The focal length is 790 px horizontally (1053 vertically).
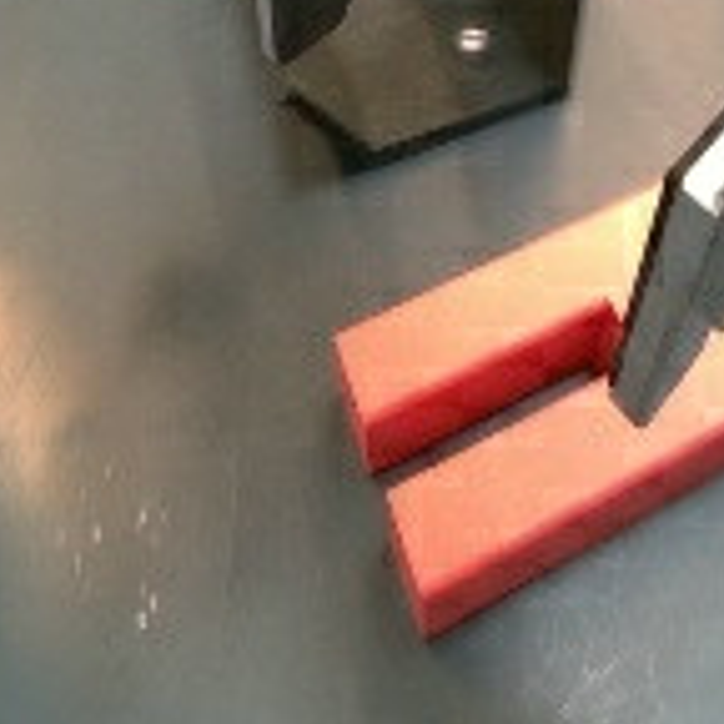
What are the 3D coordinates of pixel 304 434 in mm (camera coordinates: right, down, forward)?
(-17, 16, 237)

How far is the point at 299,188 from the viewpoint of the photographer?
277mm

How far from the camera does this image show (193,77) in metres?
0.304

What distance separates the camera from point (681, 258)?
0.111 meters

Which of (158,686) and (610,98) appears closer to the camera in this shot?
(158,686)

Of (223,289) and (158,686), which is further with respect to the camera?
(223,289)

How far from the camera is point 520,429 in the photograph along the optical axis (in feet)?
0.673

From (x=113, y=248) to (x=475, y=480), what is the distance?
0.470 ft

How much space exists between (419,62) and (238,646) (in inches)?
6.64

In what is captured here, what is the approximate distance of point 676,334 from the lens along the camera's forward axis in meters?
0.118

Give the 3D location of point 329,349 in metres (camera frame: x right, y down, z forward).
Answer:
(-0.010, -0.003, 0.248)

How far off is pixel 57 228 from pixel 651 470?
20.3cm

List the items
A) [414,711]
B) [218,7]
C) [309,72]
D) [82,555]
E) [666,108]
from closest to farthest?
[414,711] < [82,555] < [309,72] < [666,108] < [218,7]

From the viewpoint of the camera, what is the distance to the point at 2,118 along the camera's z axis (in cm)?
30.2

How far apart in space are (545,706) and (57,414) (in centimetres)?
15.6

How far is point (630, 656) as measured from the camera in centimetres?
20.2

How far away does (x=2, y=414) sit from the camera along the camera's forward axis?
0.809 feet

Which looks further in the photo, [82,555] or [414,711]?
[82,555]

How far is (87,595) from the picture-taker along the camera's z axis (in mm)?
220

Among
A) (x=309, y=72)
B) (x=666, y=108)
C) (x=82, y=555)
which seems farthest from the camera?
(x=666, y=108)

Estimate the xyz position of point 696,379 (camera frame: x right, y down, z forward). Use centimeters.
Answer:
(9.0, 0.4, 20.6)

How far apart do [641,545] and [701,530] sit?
18 millimetres

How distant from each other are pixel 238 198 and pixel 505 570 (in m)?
0.139
